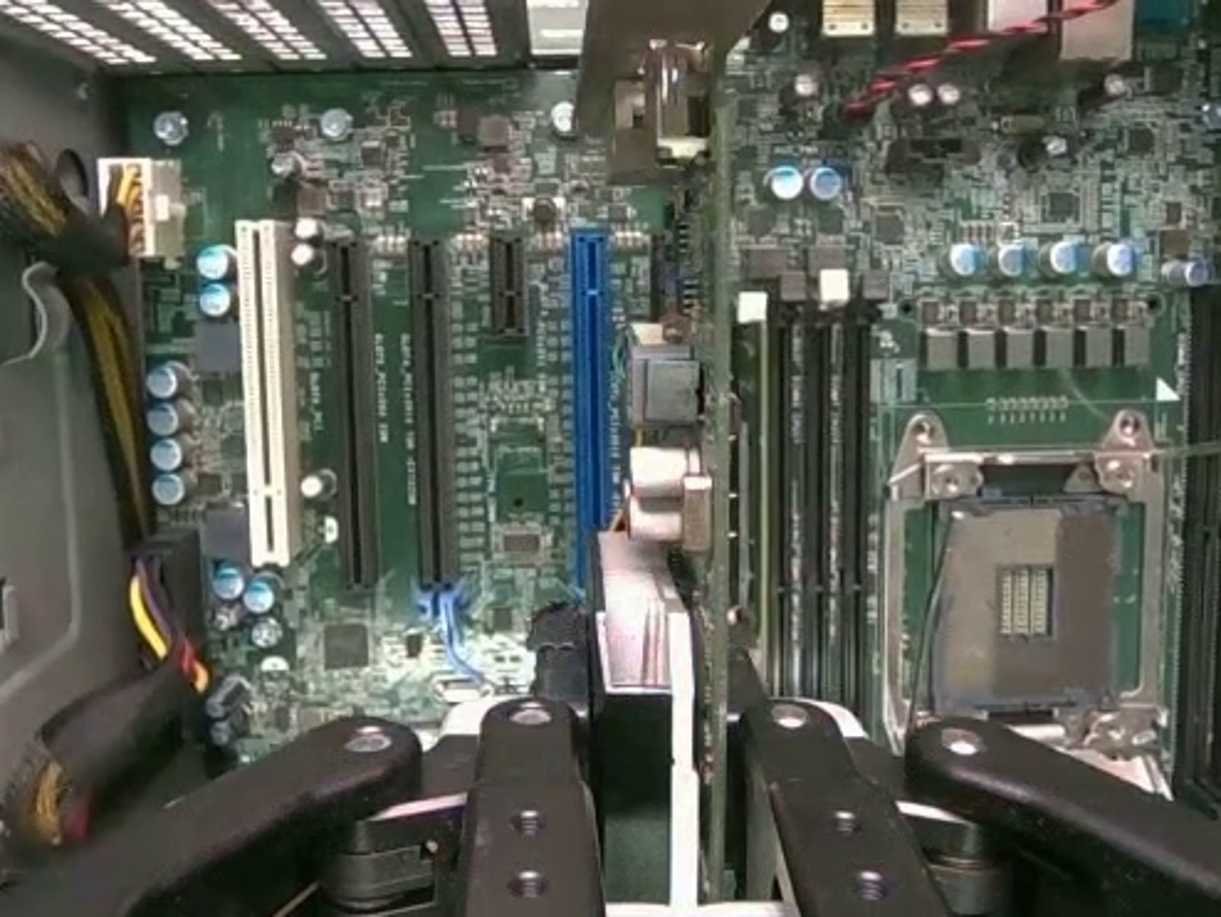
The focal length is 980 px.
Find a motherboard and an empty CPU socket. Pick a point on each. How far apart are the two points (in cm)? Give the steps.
Motherboard: at (980, 322), depth ≈ 25.3 cm
Empty CPU socket: at (1022, 601), depth ≈ 26.0 cm
Gap in the image plane ≈ 7.6 cm
Depth gap = 26.0 - 25.3 = 0.7 cm
Distance = √(gap in the image plane² + depth gap²) = √(7.6² + 0.7²) = 7.6 cm
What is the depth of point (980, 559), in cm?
25.7
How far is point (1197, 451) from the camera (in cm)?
23.7
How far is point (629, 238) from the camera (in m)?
0.249
